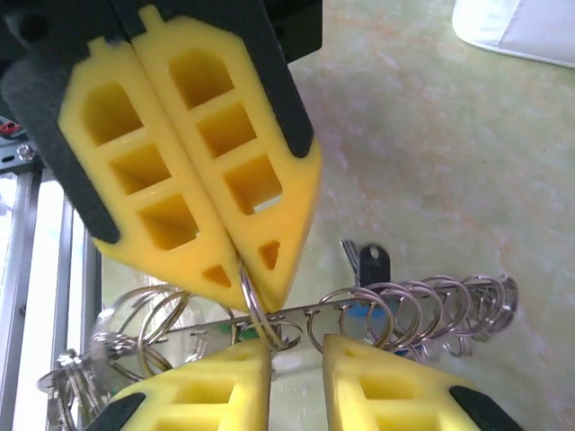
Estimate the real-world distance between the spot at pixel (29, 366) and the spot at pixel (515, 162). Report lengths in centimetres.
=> About 36.6 centimetres apart.
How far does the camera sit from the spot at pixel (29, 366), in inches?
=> 8.7 inches, roughly.
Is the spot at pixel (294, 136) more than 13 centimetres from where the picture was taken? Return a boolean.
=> false
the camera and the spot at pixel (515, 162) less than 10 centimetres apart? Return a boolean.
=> false
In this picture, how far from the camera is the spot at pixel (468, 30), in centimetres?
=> Close to 32.0 centimetres.
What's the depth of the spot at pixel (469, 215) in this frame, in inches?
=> 9.6 inches or so.
